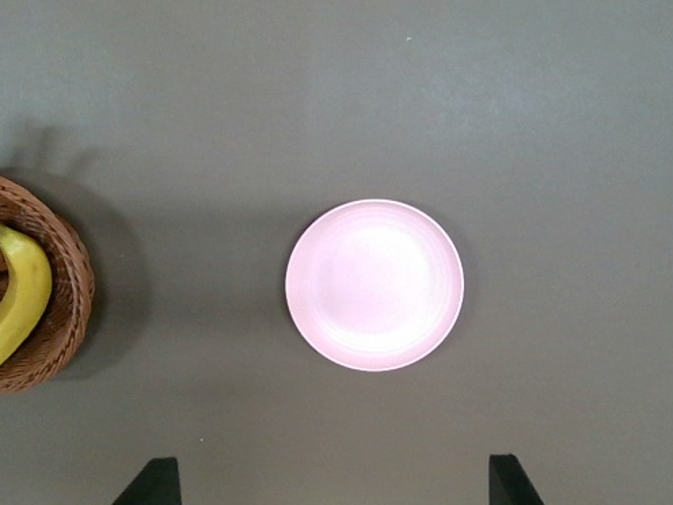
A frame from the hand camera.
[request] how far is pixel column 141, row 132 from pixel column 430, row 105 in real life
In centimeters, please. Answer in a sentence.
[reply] The direct distance between pixel column 430, row 105 and pixel column 141, row 132 works out to 31.1 cm.
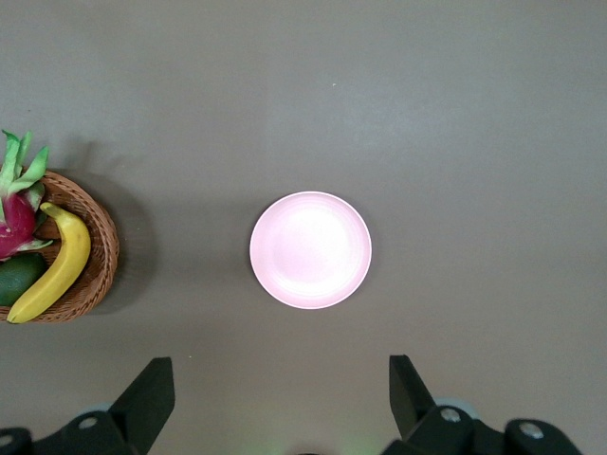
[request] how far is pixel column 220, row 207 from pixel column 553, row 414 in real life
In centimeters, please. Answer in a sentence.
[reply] The direct distance between pixel column 553, row 414 and pixel column 220, row 207 works out to 70.3 cm.
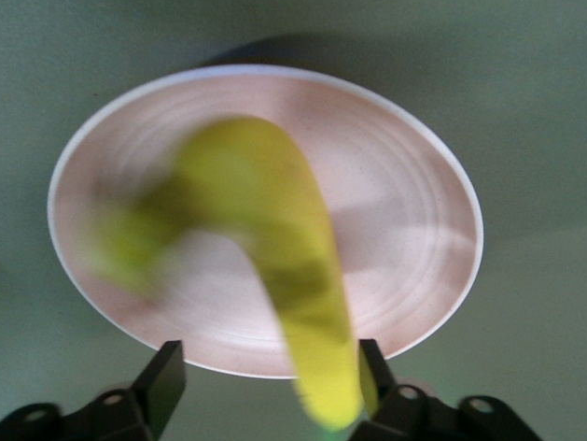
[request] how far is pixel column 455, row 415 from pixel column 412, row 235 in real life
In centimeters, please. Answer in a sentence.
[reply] The direct distance between pixel column 412, row 235 and pixel column 455, row 415 works out to 7.4 cm.
